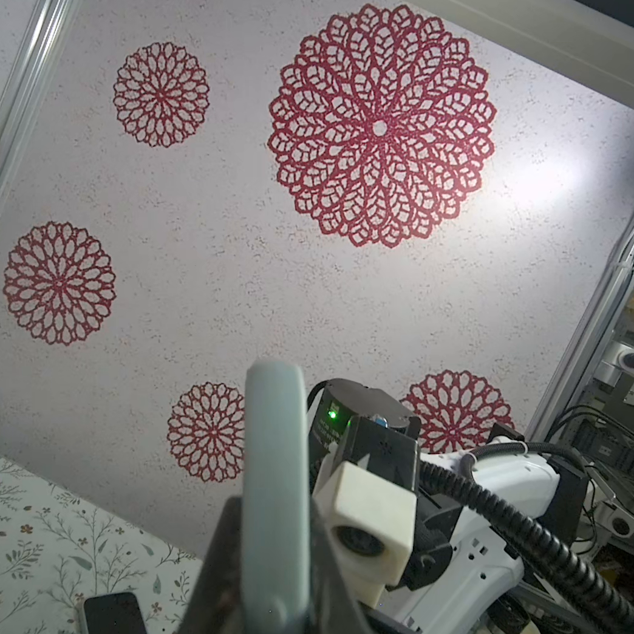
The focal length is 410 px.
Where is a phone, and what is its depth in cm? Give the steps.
Position in the image: (111, 613)
Edge pixels: (82, 628), (144, 621)
Apparent size = sqrt((144 - 82)^2 + (628 - 621)^2) = 62 px
Actual size ≈ 7.2 cm
Distance = focal length * actual size / apparent size = 410 * 7.2 / 62 = 47.6 cm
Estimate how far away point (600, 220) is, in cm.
68.0
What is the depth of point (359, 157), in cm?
70.0
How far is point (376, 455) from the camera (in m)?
0.161
